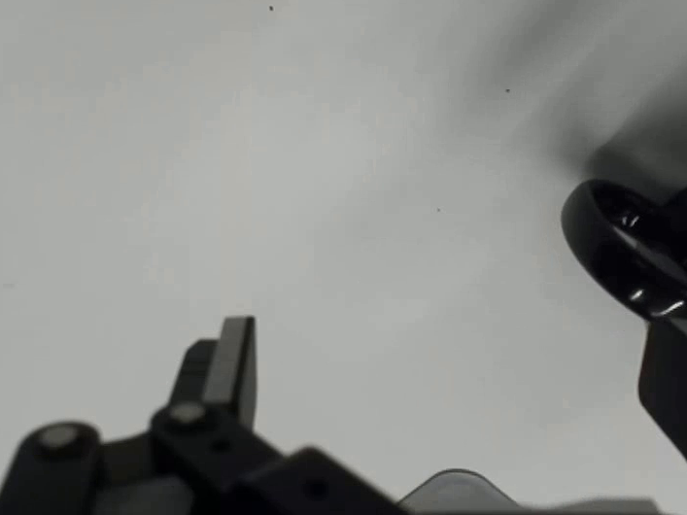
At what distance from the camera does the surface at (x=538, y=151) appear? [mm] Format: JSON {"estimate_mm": 288}
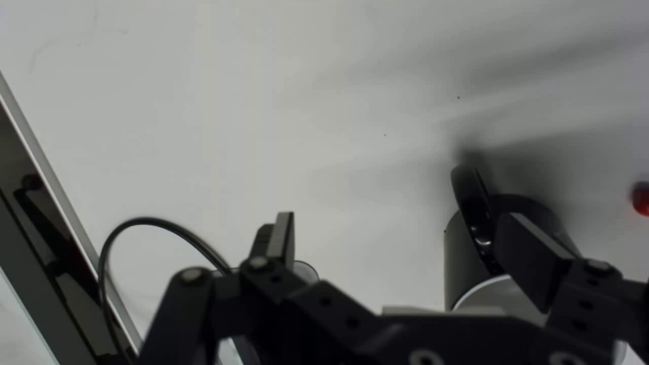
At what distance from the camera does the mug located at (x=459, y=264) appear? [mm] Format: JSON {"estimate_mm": 225}
